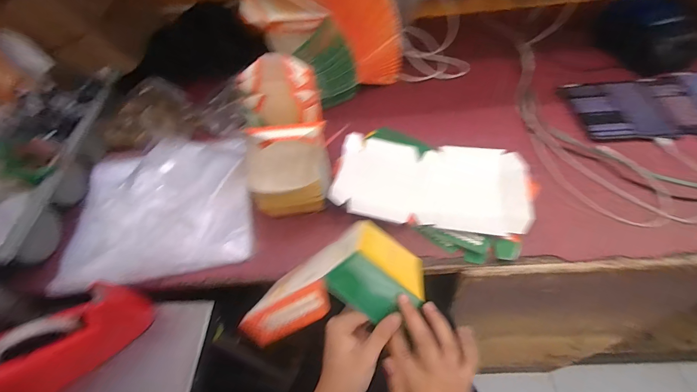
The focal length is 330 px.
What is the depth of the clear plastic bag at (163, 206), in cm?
59.6
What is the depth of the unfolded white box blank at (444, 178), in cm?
56.7
